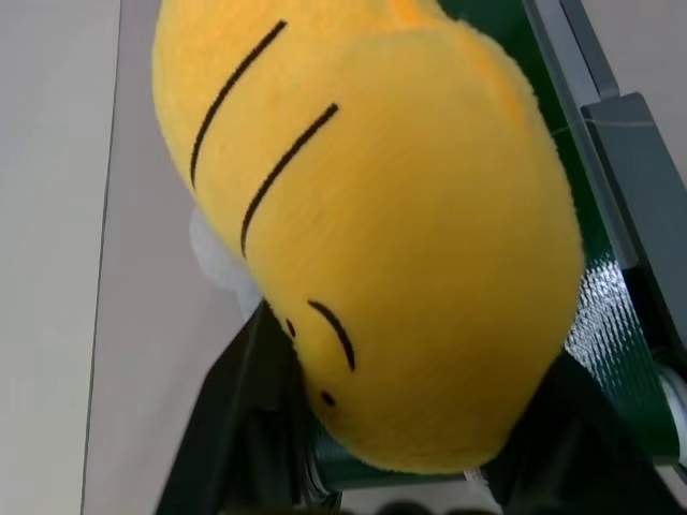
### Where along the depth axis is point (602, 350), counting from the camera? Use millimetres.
Looks like 92 millimetres.

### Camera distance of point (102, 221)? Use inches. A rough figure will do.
9 inches or so.

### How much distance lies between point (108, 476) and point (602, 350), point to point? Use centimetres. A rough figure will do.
Around 21 centimetres.

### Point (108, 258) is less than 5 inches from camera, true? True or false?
false

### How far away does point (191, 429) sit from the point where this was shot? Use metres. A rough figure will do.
0.06 metres, roughly.

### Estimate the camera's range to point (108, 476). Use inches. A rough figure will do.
Looks like 7 inches.

